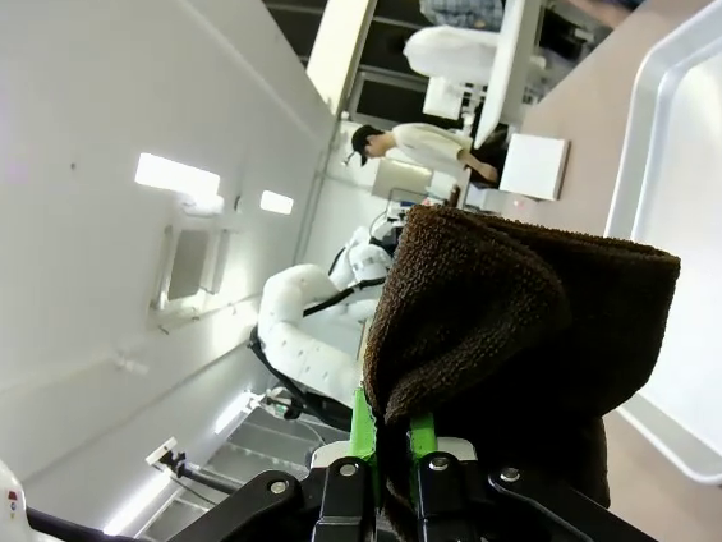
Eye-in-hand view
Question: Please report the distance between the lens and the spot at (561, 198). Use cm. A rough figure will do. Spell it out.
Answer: Seventy-three centimetres

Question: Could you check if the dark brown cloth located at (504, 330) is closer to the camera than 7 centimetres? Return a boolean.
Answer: False

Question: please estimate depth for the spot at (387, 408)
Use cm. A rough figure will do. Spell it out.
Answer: Twelve centimetres

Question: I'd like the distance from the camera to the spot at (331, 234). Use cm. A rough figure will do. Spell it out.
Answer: Five hundred seventy-five centimetres

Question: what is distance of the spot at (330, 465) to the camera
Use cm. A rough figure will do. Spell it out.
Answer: Ten centimetres

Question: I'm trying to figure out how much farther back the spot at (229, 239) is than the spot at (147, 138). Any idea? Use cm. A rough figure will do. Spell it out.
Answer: One hundred forty-five centimetres

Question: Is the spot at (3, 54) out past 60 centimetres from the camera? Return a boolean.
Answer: True

